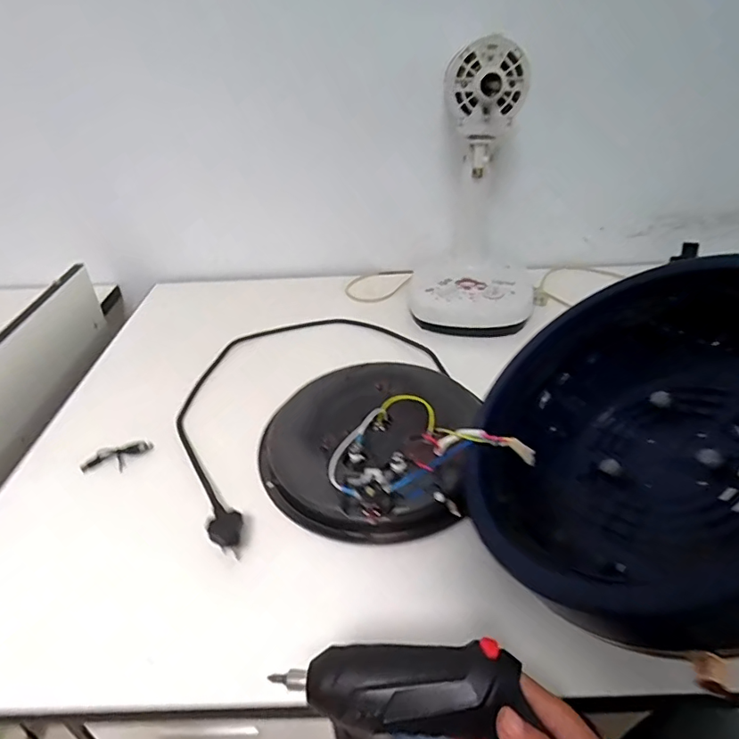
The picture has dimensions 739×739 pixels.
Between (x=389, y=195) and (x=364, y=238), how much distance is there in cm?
11.1

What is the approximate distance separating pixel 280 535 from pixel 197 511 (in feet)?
0.300

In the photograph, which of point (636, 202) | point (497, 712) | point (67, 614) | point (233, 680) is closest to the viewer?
point (497, 712)

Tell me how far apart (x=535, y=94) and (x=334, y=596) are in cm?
75.4

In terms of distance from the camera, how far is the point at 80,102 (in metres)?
0.874

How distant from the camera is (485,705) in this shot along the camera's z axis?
0.270 meters

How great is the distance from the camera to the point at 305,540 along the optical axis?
0.472 m

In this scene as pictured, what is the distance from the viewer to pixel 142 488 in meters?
0.532

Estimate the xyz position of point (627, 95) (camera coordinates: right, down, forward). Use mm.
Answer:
(304, -324, 596)

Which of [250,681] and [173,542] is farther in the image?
[173,542]

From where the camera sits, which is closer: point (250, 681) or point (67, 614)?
point (250, 681)

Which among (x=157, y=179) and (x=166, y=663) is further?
(x=157, y=179)

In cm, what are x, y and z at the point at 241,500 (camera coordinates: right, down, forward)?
(-12.9, 13.2, 51.2)

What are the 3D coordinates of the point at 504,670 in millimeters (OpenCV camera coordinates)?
(74, 165, 282)

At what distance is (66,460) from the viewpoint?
567 millimetres

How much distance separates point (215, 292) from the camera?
0.867 m

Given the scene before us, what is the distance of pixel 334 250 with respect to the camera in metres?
1.010

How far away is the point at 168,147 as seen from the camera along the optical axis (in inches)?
36.79

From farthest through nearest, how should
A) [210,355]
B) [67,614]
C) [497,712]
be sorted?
[210,355] > [67,614] > [497,712]

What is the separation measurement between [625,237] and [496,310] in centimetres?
33.8

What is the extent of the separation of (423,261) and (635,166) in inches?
14.63

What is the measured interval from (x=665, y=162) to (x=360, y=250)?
0.520 metres

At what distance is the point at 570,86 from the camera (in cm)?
68.1
